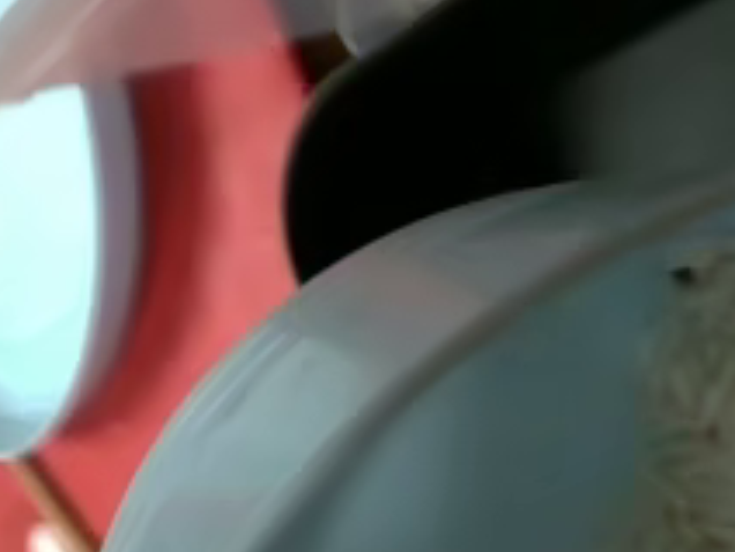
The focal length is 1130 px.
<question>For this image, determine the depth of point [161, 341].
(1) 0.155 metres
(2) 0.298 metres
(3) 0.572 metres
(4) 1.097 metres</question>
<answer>2</answer>
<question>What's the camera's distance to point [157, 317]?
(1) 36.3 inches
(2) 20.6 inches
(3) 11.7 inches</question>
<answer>3</answer>
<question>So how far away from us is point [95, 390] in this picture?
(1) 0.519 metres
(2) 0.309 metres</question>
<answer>2</answer>
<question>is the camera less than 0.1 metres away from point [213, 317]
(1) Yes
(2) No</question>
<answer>2</answer>
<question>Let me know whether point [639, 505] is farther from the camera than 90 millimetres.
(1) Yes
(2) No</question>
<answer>1</answer>
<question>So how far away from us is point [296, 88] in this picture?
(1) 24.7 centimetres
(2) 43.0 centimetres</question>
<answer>1</answer>
